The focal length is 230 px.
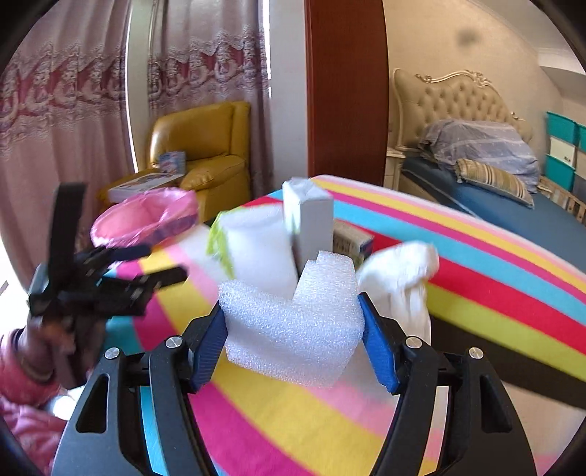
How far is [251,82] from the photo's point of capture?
1.383 metres

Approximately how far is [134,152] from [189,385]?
6.285 ft

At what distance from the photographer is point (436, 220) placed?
0.349 metres

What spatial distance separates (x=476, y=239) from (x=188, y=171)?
4.960 feet

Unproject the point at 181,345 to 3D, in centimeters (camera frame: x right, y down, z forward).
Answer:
(-4.1, 3.8, 6.9)

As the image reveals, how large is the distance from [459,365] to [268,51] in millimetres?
1775

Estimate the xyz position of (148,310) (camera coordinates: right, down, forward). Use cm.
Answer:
(-16.5, 7.7, 20.7)

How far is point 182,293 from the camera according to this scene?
23.2 centimetres

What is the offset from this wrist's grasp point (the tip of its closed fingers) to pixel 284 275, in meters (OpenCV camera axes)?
(-0.009, -0.011, 0.047)

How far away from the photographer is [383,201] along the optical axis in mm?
421

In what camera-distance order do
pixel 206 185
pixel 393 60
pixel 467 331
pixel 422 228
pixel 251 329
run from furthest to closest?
pixel 393 60 → pixel 206 185 → pixel 422 228 → pixel 467 331 → pixel 251 329

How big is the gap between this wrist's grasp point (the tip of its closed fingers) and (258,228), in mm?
69

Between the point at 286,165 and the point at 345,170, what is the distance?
3.033ft

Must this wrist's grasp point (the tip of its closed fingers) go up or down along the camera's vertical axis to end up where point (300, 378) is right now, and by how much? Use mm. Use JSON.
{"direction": "down", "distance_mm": 43}

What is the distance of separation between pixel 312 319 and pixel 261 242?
0.088 metres

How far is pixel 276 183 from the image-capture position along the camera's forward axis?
1657 millimetres

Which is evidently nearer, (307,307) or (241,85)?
(307,307)

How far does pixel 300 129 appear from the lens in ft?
4.638

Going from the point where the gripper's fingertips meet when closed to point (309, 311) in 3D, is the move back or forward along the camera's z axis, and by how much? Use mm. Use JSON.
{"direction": "back", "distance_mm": 23}

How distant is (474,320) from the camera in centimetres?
17.0

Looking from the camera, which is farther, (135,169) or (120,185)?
(135,169)

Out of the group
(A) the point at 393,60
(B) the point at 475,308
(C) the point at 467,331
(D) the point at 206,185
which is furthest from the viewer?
(A) the point at 393,60

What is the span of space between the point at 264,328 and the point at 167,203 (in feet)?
1.630

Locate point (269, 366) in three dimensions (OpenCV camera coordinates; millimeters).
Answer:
(-15, 71, 114)

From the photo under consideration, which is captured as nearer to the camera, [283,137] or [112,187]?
[112,187]

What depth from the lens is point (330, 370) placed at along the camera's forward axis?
0.353 feet

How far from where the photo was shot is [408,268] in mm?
158
